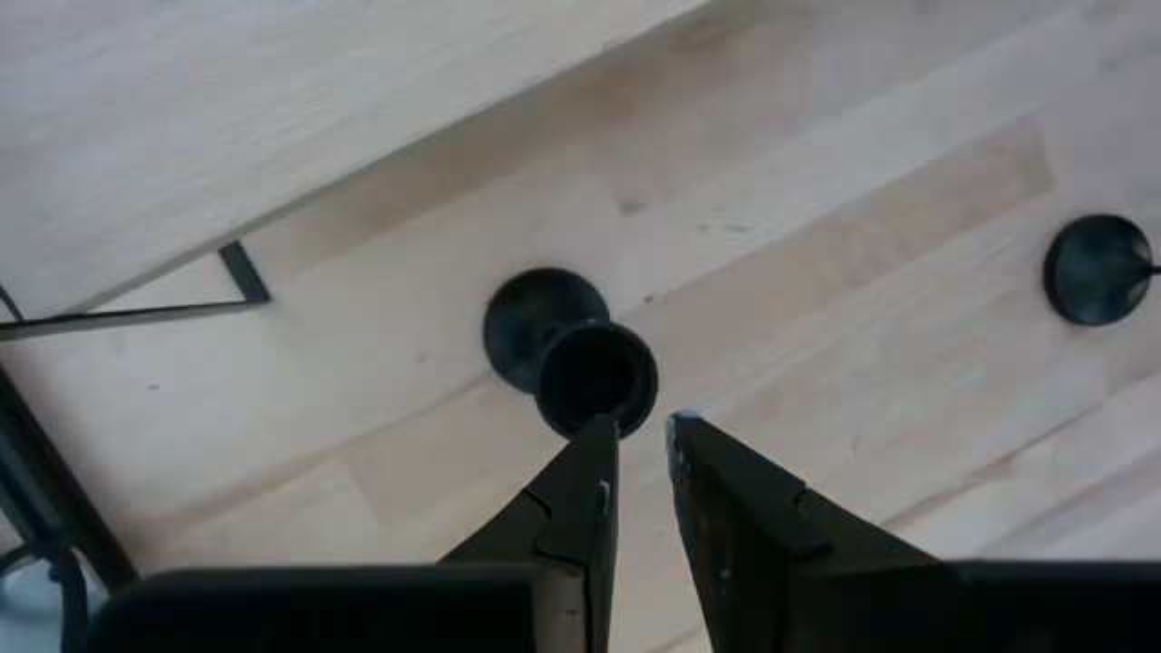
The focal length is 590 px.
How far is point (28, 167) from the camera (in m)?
0.148
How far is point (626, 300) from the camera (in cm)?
32.3
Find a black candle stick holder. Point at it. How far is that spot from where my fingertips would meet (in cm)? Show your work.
Where the fingertips would meet: at (639, 435), depth: about 11.0 cm
Black candle stick holder: at (1098, 262), depth: about 35.0 cm
Forward = object depth - fingertip depth = 35.0 - 11.0 = 24.0 cm
Right of the fingertips: about 29.9 cm
Down from the fingertips: about -6.1 cm
Total distance = sqrt(forward^2 + right^2 + down^2) = sqrt(24.0^2 + 29.9^2 + (-6.1)^2) = 38.8 cm
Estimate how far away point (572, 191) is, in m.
0.313
